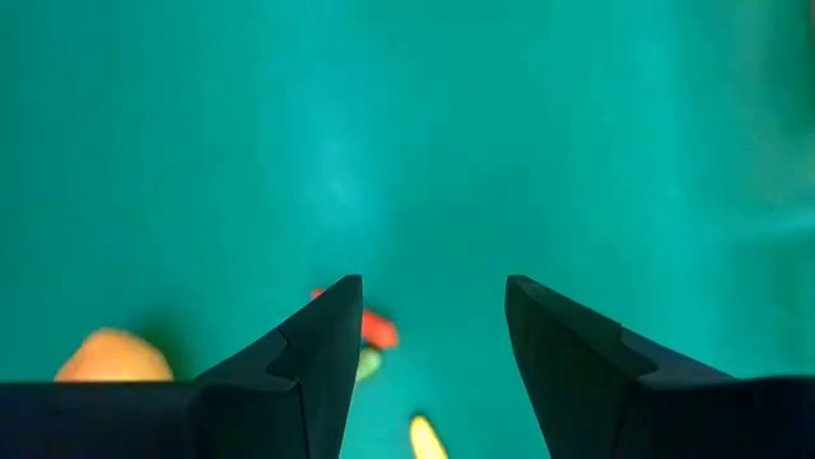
- How far left or right of the fingertips is the red chilli located at (x=373, y=328)? [millimetres] Number only. Count right as positive.
= -29
- In the approach direction, what's the distance between the fingertips and the red chilli located at (x=373, y=328)? [millimetres] Number only.
= 113
- Using the camera on my hand, how far up or down is the red chilli located at (x=373, y=328) from where I point? [millimetres] Number only. Count down as positive.
= 87
